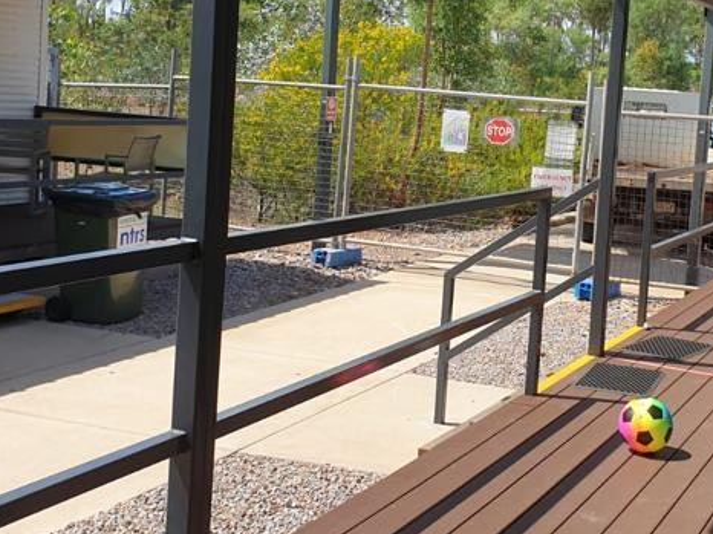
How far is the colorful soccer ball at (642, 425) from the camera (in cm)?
421.5
